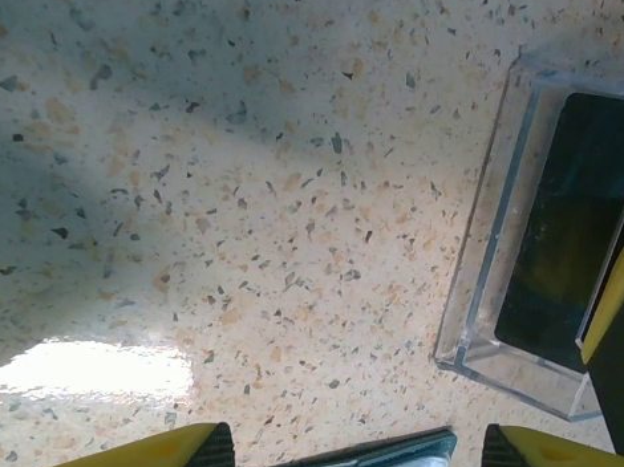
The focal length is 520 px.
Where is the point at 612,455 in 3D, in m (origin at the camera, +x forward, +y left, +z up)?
(0.071, -0.044, -0.033)

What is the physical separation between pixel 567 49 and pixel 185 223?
0.134 m

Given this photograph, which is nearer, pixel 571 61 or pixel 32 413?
pixel 32 413

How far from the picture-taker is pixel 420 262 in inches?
6.29

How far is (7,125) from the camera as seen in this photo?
9.0cm

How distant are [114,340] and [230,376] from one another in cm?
3.3

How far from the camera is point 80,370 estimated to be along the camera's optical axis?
0.364 feet

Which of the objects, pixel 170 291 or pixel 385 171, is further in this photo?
pixel 385 171

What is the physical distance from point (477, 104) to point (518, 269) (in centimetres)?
6.3

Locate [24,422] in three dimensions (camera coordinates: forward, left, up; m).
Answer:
(0.108, 0.059, -0.039)

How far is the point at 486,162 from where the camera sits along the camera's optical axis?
16.1cm

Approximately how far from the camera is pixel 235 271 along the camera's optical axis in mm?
124

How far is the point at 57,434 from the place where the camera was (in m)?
0.113

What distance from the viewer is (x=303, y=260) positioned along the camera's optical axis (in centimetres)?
13.4

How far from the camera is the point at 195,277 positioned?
0.390 feet

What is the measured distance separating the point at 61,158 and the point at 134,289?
0.100 ft

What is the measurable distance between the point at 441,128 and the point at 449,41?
23 mm

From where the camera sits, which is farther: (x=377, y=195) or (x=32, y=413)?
(x=377, y=195)

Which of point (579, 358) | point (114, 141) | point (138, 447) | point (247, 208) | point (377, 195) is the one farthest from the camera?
point (579, 358)

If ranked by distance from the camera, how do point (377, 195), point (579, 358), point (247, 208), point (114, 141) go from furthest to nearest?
point (579, 358)
point (377, 195)
point (247, 208)
point (114, 141)

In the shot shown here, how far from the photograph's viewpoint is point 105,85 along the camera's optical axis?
9.6 cm

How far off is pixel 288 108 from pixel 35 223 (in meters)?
0.056

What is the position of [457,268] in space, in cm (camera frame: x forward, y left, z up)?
(17.2, -4.9, -1.2)
